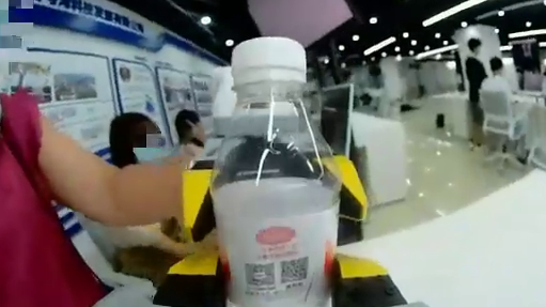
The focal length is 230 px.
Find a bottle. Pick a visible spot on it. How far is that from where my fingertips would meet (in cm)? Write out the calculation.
Where the fingertips would meet: pixel (296, 248), depth ≈ 12.8 cm
Bottle: pixel (276, 182), depth ≈ 7.4 cm
Ahead = object depth - fingertip depth = 7.4 - 12.8 = -5.4 cm
Right of the fingertips ≈ -1.2 cm
Down from the fingertips ≈ -4.7 cm
Distance = sqrt(ahead^2 + right^2 + down^2) = sqrt((-5.4)^2 + (-1.2)^2 + (-4.7)^2) = 7.3 cm
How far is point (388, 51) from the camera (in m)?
4.354
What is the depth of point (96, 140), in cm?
127.7
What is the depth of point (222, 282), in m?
0.086
